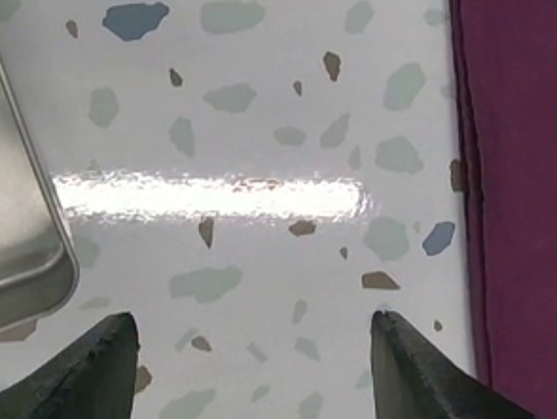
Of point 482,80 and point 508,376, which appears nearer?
point 482,80

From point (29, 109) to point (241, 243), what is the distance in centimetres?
8.5

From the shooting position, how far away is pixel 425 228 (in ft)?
0.946

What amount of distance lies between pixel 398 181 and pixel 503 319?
8.5 cm

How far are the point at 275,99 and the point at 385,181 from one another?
0.055 m

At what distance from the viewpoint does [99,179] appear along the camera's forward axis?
23.5 cm

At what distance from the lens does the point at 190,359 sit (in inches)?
10.63

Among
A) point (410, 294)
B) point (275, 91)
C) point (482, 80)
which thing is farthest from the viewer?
point (410, 294)

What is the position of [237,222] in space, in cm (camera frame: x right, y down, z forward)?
(-1.4, 0.5, 25.8)

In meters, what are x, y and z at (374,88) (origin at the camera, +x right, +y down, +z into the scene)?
(0.034, -0.043, 0.260)

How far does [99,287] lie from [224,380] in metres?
0.063

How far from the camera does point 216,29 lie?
0.233 m

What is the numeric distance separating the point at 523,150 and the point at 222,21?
13.2 centimetres

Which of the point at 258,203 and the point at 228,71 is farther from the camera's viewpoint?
the point at 258,203

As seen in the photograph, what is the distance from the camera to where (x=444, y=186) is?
285 millimetres

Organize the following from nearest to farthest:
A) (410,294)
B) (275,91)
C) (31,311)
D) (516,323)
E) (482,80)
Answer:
1. (31,311)
2. (275,91)
3. (482,80)
4. (410,294)
5. (516,323)

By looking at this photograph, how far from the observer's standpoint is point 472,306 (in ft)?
1.014

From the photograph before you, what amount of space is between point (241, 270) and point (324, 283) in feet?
0.114

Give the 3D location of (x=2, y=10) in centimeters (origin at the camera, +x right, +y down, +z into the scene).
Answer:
(-7.8, -5.6, 20.9)

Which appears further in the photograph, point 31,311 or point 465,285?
point 465,285

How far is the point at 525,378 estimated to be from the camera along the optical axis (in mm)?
331

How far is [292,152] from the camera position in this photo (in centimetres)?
25.7

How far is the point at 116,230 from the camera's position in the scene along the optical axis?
243 millimetres
